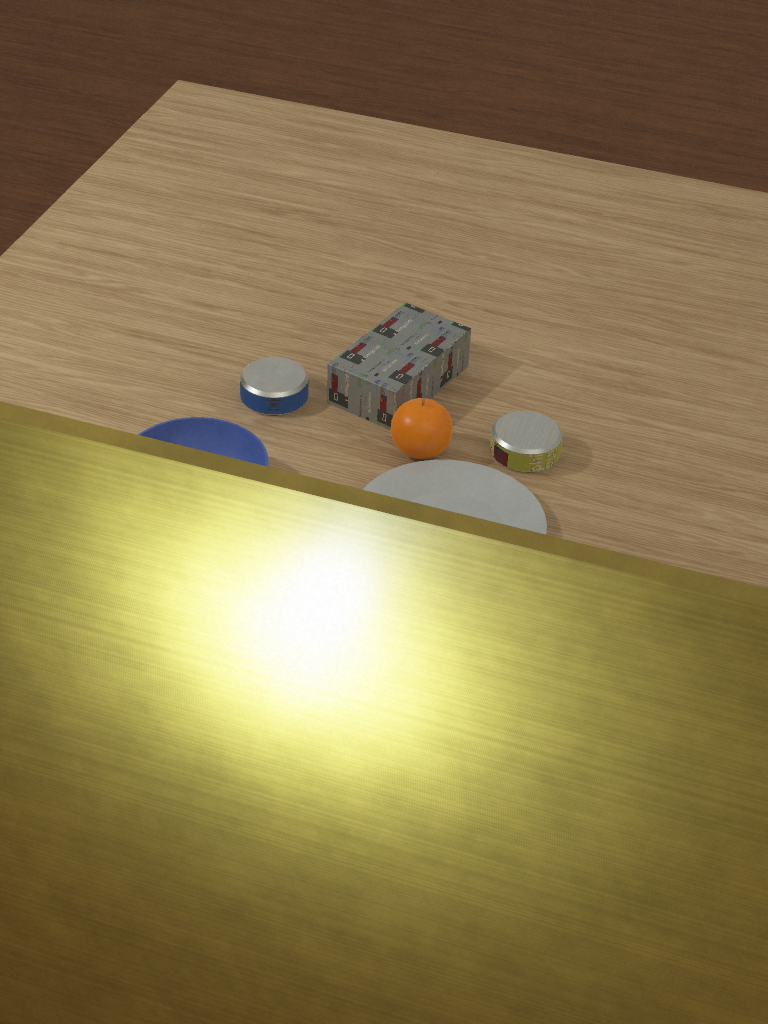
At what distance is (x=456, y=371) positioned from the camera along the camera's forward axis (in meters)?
2.179

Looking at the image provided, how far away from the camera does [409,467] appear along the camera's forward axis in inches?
79.29

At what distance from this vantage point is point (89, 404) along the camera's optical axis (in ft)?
6.927

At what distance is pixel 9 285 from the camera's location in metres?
2.313

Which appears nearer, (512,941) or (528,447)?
(512,941)

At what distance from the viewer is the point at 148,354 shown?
7.215ft

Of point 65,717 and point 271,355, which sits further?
point 271,355

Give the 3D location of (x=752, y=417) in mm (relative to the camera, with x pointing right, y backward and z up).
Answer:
(462, -2142, 118)

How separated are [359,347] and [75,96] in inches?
92.90

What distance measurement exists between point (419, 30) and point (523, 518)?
9.628 ft

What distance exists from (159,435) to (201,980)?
2.043ft

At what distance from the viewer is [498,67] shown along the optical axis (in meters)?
4.429

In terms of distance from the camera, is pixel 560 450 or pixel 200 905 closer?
pixel 200 905

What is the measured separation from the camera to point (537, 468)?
2.032m

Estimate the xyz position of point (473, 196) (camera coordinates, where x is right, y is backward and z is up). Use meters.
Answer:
(0.133, -2.548, 0.470)

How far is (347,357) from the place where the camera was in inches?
82.89

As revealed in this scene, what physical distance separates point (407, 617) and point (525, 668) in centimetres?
10.2
